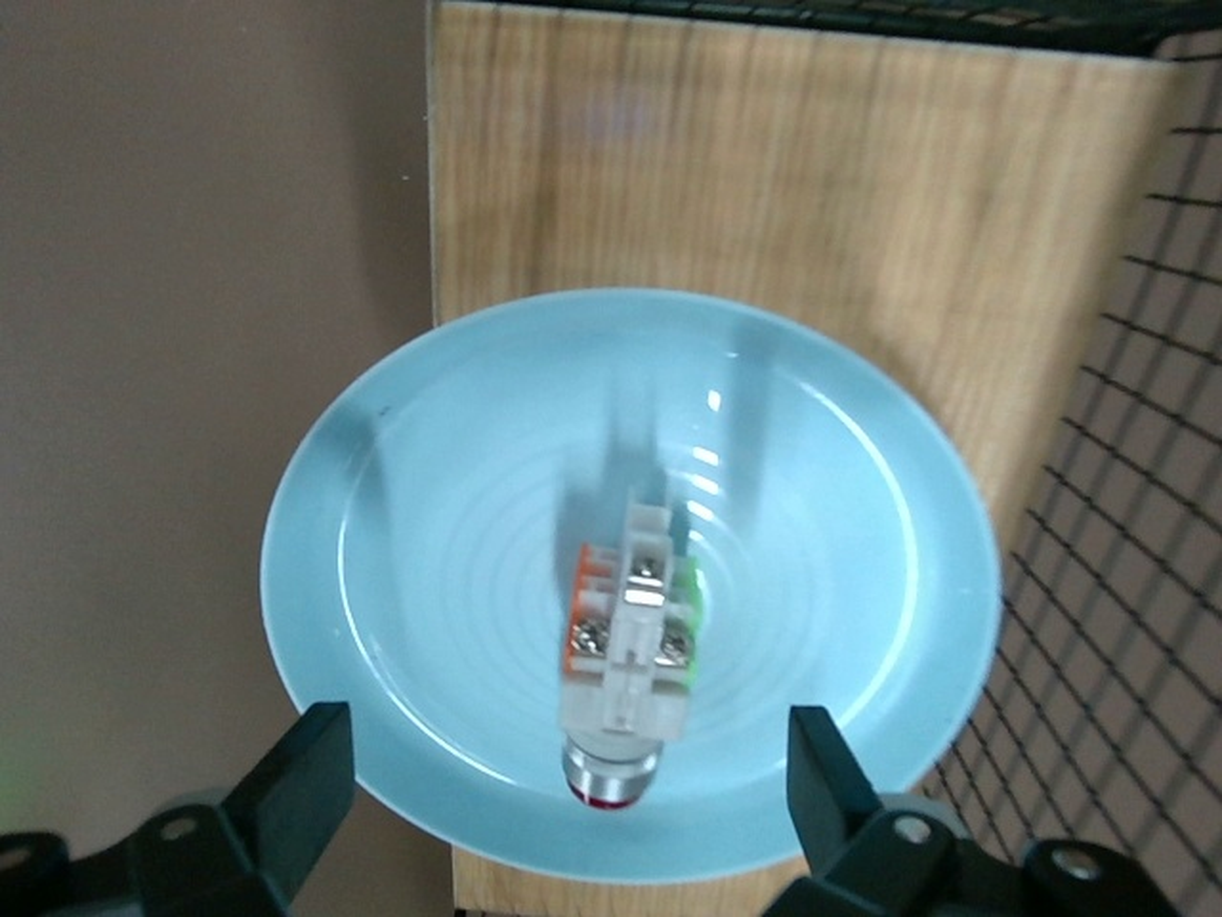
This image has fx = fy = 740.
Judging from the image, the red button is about 8.4cm long.
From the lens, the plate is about 19.4cm away.
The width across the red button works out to 3.3cm.
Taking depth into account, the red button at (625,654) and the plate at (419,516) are 6.4cm apart.
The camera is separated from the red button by 18.3cm.
